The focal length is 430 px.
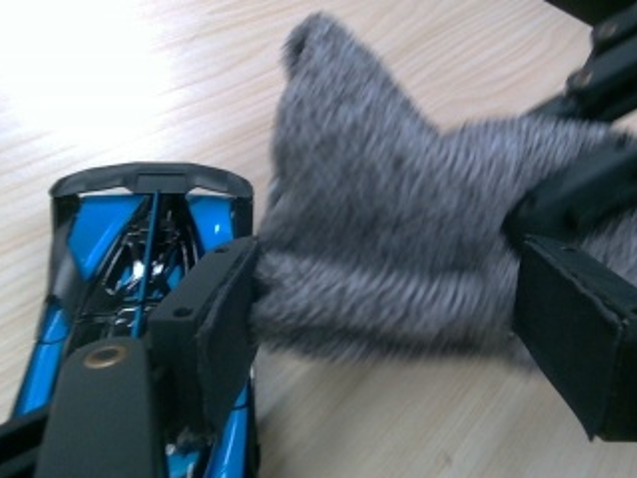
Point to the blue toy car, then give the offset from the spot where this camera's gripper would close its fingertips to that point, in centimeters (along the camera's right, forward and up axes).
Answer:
(90, 247), offset (-9.2, 3.4, 0.4)

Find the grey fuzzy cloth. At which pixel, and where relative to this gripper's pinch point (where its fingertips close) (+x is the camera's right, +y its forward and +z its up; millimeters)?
(405, 239), offset (6, 8, 6)

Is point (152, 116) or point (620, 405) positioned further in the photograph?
point (152, 116)

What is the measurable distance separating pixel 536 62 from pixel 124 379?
363 mm

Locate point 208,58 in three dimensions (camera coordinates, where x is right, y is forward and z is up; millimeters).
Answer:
(-65, 261, 108)

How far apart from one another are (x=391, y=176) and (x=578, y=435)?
0.430 feet

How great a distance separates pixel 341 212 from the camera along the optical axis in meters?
0.121

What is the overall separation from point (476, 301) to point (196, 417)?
0.076 m

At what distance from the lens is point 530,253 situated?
0.292 feet

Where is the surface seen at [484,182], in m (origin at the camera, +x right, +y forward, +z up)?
(0.046, 0.115, 0.016)

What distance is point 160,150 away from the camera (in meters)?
0.214

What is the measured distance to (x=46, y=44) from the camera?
246 mm

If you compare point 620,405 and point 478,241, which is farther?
point 478,241

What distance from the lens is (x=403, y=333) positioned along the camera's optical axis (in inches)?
4.67

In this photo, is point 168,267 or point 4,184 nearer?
point 168,267

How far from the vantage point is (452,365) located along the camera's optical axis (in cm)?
17.0

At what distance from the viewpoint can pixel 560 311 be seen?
78mm

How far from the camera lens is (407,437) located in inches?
5.99

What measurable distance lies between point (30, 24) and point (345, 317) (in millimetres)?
267
